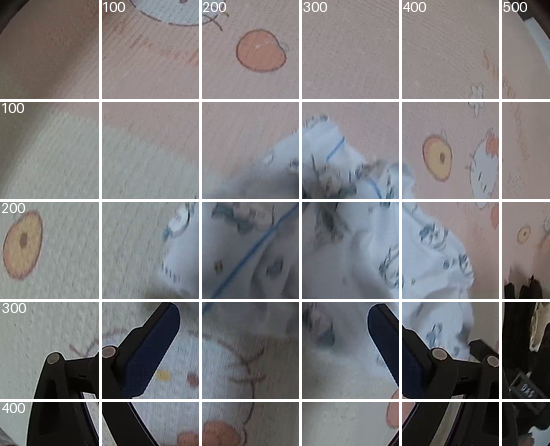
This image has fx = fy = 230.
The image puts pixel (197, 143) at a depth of 191mm.
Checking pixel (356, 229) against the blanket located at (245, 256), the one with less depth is the blanket located at (245, 256).
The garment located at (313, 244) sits 184mm from the camera.
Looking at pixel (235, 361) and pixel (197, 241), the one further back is pixel (197, 241).
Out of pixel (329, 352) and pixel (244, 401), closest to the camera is pixel (244, 401).
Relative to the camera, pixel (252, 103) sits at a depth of 227mm.
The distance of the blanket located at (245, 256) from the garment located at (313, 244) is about 57mm.
